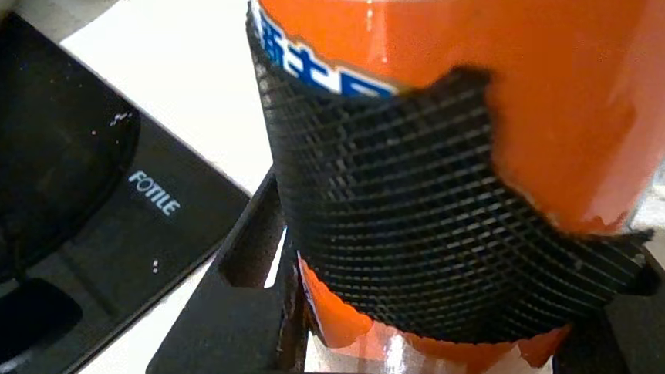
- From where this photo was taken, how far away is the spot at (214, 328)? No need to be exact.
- 8 centimetres
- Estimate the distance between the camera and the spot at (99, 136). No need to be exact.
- 25 centimetres
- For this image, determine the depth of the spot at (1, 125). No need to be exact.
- 26 centimetres
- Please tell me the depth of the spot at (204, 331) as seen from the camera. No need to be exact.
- 8 centimetres
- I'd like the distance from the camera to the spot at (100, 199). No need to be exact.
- 24 centimetres
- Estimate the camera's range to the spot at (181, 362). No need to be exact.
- 8 centimetres
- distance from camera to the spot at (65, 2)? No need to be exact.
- 33 centimetres
